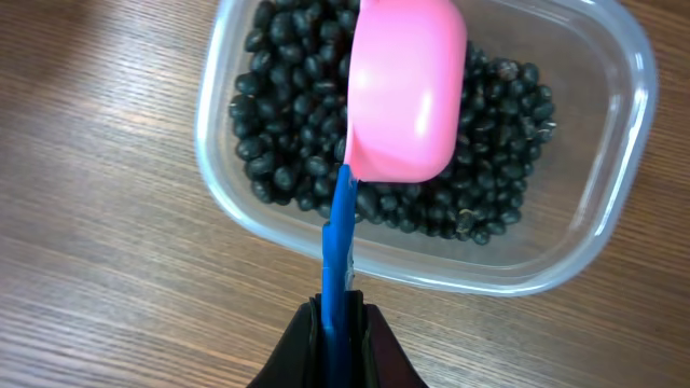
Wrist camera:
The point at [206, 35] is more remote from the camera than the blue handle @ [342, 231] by 10.7 cm.
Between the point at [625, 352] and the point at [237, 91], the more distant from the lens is the point at [625, 352].
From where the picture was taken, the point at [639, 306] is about 20.7 cm away.
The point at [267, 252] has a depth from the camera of 20.8 cm.
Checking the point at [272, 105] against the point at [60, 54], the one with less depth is the point at [272, 105].
